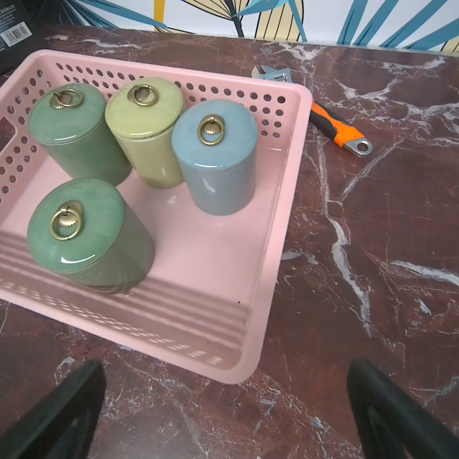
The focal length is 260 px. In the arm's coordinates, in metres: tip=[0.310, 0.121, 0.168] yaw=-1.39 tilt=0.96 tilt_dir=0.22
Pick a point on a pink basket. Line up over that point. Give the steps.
Pink basket: at (193, 316)
Going straight down, the gripper lands at: (232, 374)
Gap right in the image ~ -0.040 m
Gap up in the image ~ 0.047 m
Image right, in the arm's axes = (cos(yaw), sin(yaw)) = (cos(-1.39), sin(-1.39)) = (0.180, -0.984)
Image up, in the arm's axes = (-sin(yaw), cos(yaw)) = (0.984, 0.180)
Move = gap right * image right + gap up * image up = -0.040 * (0.180, -0.984) + 0.047 * (0.984, 0.180) = (0.039, 0.048) m
New position = tip + move = (0.310, 0.121) + (0.039, 0.048) = (0.349, 0.169) m
Distance to move = sqrt(0.039**2 + 0.048**2) = 0.062 m
Lined up already (within 0.02 m)? 0.062 >= 0.02, so no
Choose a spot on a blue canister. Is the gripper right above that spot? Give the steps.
Blue canister: at (216, 131)
Going straight down, the gripper lands at: (232, 374)
Gap right in the image ~ -0.012 m
Gap up in the image ~ 0.173 m
Image right, in the arm's axes = (cos(yaw), sin(yaw)) = (cos(-1.39), sin(-1.39)) = (0.180, -0.984)
Image up, in the arm's axes = (-sin(yaw), cos(yaw)) = (0.984, 0.180)
Move = gap right * image right + gap up * image up = -0.012 * (0.180, -0.984) + 0.173 * (0.984, 0.180) = (0.168, 0.043) m
New position = tip + move = (0.310, 0.121) + (0.168, 0.043) = (0.478, 0.164) m
Distance to move = sqrt(0.168**2 + 0.043**2) = 0.173 m
Lined up (within 0.02 m)? 0.173 >= 0.02, so no
